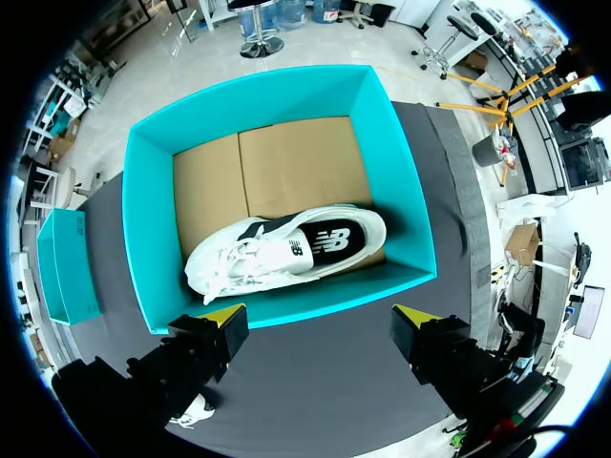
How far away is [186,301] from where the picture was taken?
0.908 ft

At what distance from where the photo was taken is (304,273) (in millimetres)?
244

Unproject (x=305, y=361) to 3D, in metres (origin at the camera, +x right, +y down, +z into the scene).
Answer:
(-0.030, 0.238, 0.324)

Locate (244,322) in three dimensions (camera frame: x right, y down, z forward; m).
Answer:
(-0.043, 0.050, 0.100)

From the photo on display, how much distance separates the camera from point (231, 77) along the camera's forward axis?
1070 mm

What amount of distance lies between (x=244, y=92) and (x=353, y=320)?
404mm

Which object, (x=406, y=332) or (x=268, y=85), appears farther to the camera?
(x=268, y=85)

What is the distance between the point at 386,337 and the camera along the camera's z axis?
1.122 ft

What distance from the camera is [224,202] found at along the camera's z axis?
30.8 cm

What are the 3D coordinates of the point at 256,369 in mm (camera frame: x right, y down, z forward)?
(-126, 263, 313)

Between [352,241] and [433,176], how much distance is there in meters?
0.247

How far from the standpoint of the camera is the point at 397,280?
22.1 centimetres

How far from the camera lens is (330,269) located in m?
0.238

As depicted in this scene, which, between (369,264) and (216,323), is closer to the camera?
(216,323)

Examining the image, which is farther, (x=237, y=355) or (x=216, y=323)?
(x=237, y=355)

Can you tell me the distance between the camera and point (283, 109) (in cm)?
27.7

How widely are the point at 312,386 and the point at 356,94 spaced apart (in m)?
0.549

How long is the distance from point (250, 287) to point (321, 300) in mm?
88

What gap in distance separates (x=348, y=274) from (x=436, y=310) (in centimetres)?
23.1

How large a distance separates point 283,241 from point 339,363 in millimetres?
270

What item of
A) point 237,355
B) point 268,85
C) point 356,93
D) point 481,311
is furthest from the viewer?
point 481,311

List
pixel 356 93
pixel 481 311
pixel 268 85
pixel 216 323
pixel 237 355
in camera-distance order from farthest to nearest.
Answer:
pixel 481 311 → pixel 237 355 → pixel 356 93 → pixel 268 85 → pixel 216 323

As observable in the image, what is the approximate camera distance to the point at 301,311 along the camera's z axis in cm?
19.4
